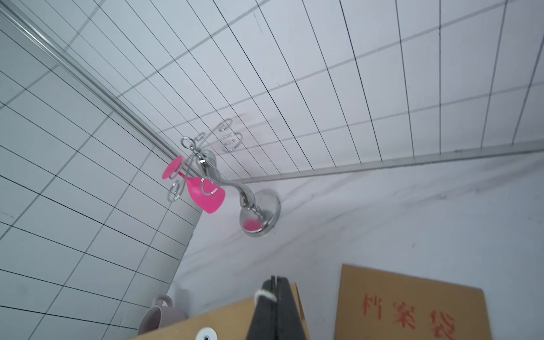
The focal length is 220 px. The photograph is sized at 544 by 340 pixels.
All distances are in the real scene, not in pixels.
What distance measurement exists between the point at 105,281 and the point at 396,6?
0.963 metres

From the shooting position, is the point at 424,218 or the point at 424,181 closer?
the point at 424,218

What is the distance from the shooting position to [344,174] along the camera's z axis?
0.657m

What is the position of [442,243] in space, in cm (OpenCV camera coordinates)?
(34.6, 13.9, 43.8)

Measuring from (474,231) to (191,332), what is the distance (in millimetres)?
523

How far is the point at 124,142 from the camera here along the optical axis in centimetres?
76.6

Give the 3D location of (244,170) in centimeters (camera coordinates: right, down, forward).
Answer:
(-10.8, 0.2, 84.9)

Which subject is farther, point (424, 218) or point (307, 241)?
point (307, 241)

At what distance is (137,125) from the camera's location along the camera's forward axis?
78.5 cm

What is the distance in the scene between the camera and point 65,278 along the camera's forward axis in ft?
1.990

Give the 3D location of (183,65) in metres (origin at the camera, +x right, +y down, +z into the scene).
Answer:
(-0.228, -0.251, 0.563)

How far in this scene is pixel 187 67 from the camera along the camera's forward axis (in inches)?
22.26

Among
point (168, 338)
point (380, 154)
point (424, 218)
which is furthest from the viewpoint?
point (380, 154)

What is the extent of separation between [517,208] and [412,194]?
17.3cm

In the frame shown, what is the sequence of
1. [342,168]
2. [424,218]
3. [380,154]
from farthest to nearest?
[342,168], [380,154], [424,218]

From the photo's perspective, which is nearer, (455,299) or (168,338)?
(168,338)

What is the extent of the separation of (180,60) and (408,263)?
0.684 m

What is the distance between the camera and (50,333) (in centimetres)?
57.2

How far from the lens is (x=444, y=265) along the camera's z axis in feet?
1.373

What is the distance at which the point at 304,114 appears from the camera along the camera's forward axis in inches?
22.30

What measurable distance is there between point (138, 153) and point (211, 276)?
48.0 centimetres

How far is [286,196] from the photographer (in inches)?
28.64

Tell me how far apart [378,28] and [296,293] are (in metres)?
0.416
